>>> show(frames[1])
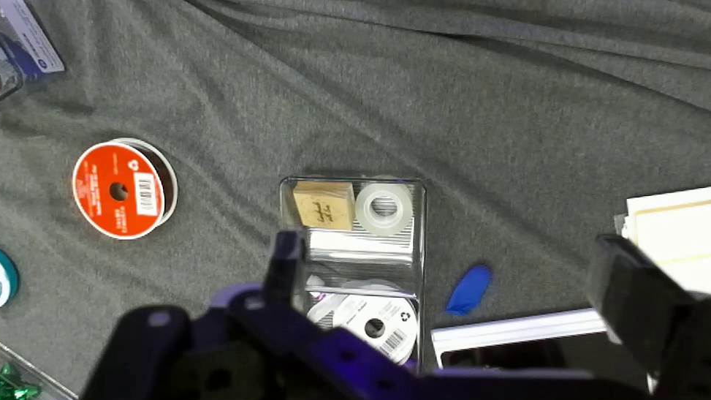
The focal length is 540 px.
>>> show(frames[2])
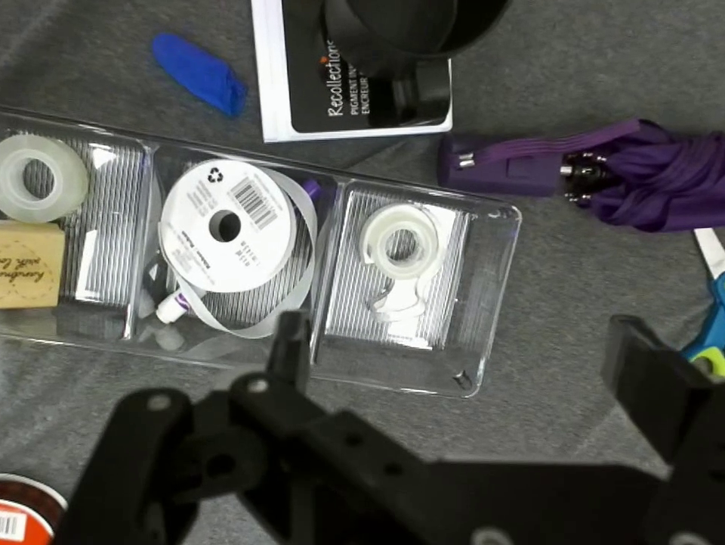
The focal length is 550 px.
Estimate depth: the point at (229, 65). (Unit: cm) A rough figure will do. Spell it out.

thirty-five centimetres

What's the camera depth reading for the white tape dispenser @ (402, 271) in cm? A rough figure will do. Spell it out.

thirty-seven centimetres

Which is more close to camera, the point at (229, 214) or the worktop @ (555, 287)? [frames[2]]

the point at (229, 214)

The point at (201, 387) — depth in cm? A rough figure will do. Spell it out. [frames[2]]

forty centimetres

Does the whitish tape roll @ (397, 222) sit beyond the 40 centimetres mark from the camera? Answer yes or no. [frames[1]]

yes

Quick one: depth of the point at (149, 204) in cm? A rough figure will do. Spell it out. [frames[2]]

thirty-six centimetres

